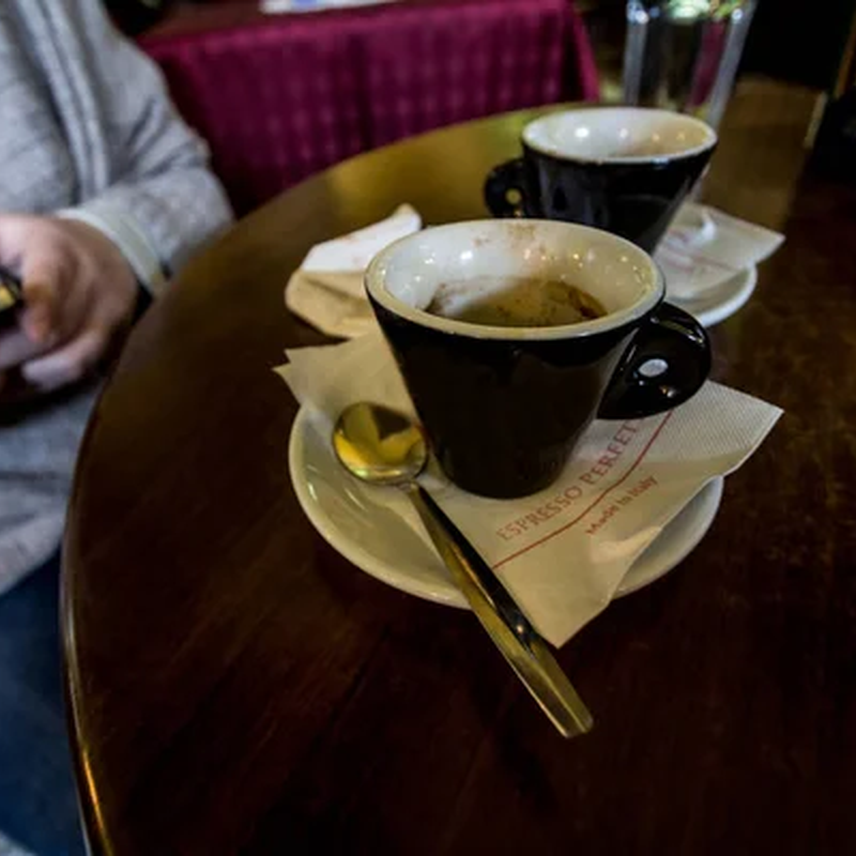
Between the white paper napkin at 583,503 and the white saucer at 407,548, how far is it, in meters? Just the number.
0.054

